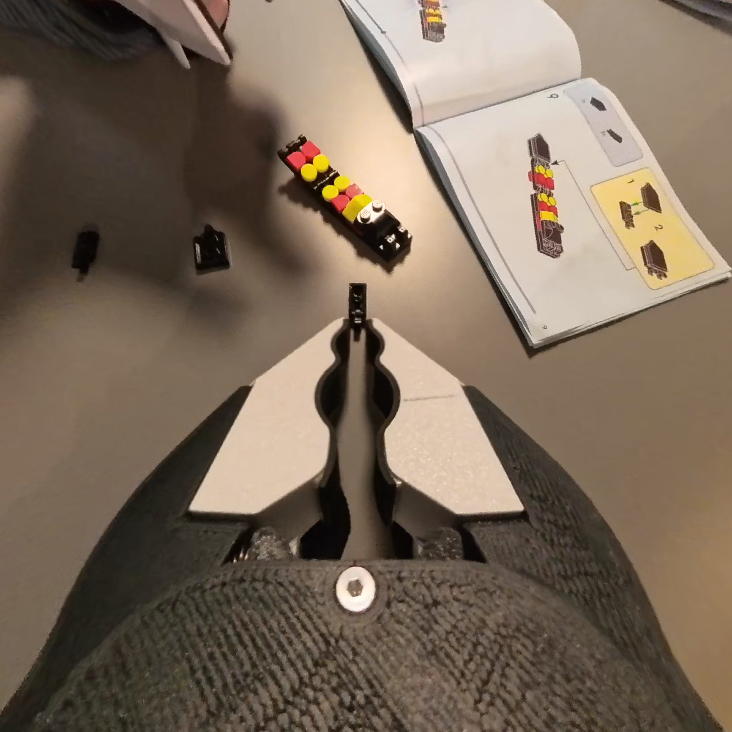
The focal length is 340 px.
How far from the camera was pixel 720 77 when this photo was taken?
7.62 inches

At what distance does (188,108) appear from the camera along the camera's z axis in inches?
7.40

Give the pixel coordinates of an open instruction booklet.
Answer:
(568, 210)

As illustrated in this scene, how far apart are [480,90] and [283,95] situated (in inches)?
4.39

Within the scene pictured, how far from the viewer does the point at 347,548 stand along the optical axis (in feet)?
0.435

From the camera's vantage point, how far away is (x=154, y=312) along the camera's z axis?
15.7 cm

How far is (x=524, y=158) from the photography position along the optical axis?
17.2 cm

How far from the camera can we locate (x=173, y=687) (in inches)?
1.67

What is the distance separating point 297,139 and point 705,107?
22.7cm

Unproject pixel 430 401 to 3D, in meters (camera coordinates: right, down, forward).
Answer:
(0.017, 0.009, 0.092)

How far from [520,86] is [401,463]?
22.4 cm

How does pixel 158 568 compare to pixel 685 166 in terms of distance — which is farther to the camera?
pixel 685 166

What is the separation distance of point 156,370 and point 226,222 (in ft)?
0.263

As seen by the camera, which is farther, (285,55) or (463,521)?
(285,55)

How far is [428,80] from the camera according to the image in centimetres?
17.8

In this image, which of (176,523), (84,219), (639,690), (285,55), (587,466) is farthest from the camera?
(285,55)

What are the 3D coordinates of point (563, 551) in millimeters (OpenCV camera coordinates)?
(34, 32, 60)

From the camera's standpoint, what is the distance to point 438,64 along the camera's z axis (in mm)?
180
